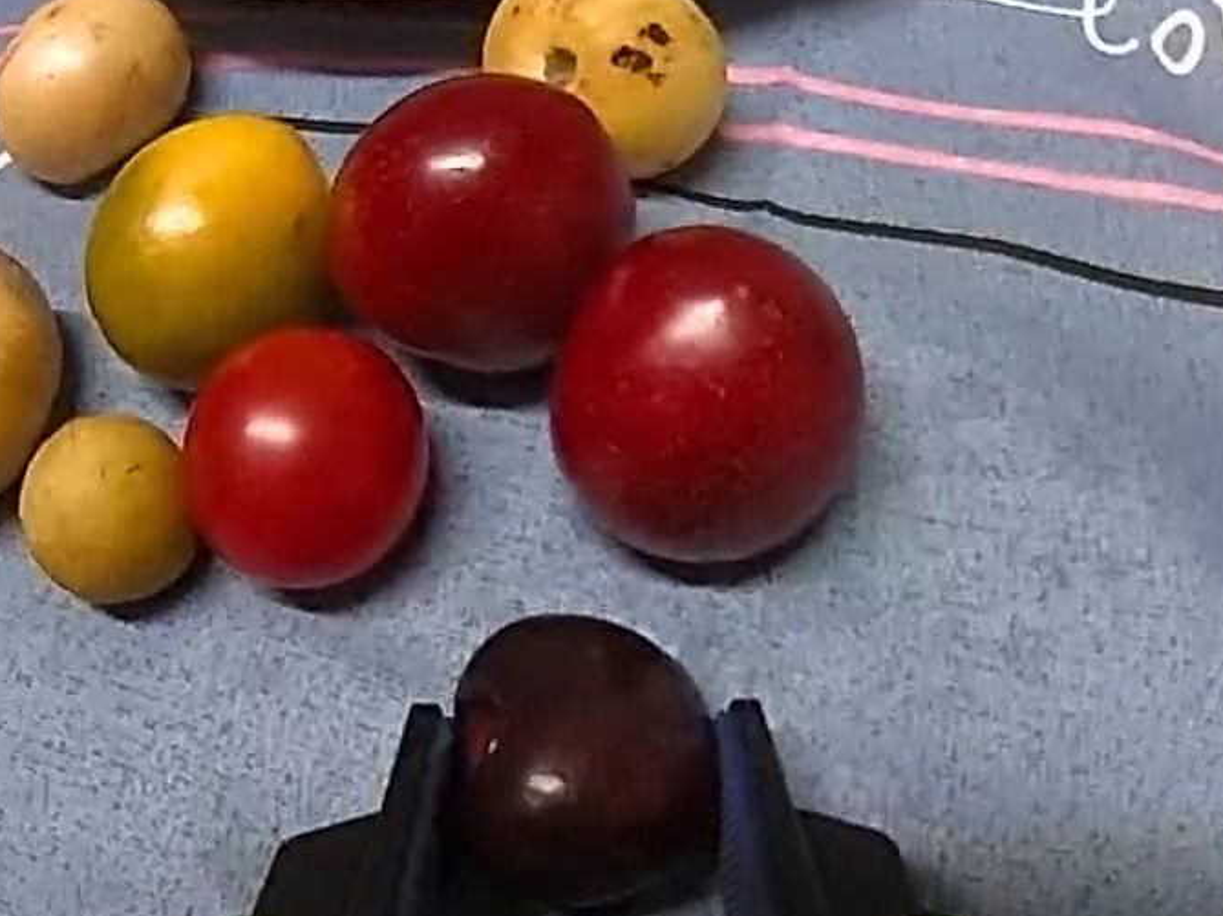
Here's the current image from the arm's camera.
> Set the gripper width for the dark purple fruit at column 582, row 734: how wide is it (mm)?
About 26 mm
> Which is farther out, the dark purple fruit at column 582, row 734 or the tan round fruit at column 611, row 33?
The tan round fruit
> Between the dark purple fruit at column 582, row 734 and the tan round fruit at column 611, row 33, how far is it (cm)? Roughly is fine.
About 10 cm
